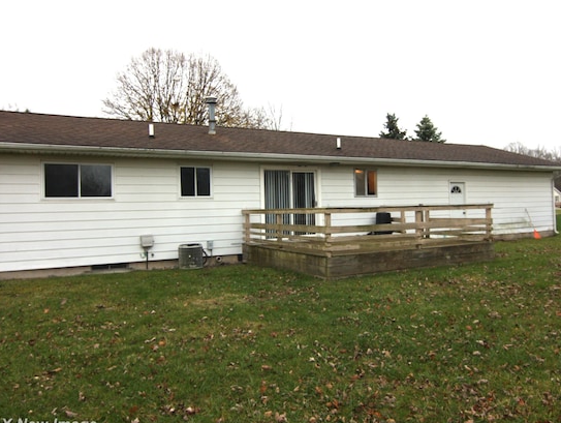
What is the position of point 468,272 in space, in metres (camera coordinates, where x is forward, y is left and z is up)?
(8.04, -3.77, -1.22)

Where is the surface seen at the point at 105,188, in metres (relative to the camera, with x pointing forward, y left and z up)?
(8.74, 4.01, 0.53)

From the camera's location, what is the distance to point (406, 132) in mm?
32415

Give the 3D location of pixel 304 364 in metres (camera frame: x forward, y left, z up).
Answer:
(3.84, -0.23, -1.48)

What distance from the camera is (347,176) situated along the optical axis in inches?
458

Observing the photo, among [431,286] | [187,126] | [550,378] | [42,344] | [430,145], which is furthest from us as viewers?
[430,145]

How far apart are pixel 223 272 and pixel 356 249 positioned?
294 centimetres

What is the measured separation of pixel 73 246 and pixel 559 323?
868 centimetres

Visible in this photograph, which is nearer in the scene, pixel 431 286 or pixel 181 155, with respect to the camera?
pixel 431 286

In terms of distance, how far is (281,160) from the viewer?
1042cm

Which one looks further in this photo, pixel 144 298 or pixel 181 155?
pixel 181 155

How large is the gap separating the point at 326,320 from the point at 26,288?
223 inches

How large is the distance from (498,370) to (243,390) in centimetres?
232

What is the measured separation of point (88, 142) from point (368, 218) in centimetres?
813

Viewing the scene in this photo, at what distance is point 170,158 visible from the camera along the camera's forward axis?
936 centimetres

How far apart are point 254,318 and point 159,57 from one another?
885 inches

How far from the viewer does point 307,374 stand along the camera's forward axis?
363 cm

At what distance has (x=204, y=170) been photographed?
32.2ft

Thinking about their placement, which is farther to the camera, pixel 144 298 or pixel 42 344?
pixel 144 298

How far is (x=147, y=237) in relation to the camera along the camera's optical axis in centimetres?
903

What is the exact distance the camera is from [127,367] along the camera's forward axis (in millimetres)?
3765

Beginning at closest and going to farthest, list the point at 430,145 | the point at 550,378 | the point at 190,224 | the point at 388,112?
the point at 550,378 → the point at 190,224 → the point at 430,145 → the point at 388,112

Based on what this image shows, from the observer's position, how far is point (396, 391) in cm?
335
